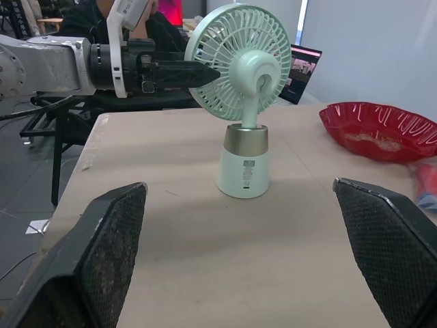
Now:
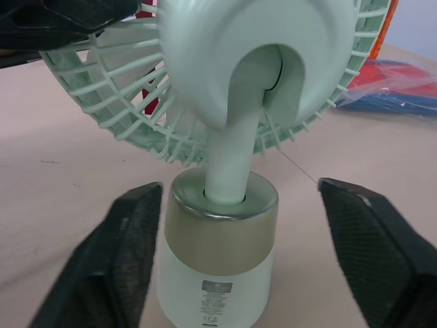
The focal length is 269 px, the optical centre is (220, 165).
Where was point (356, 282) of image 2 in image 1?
on the gripper
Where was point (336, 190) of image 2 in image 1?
on the gripper
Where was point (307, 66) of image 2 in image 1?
moved
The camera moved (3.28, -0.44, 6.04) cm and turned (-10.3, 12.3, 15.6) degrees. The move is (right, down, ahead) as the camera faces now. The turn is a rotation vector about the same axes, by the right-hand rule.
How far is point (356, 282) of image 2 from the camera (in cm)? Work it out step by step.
Match in image 1: it moves with the camera, so can't triangulate
Depth ≈ 7.6 cm
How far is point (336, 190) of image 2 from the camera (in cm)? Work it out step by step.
Match in image 1: it moves with the camera, so can't triangulate
Depth ≈ 8.8 cm
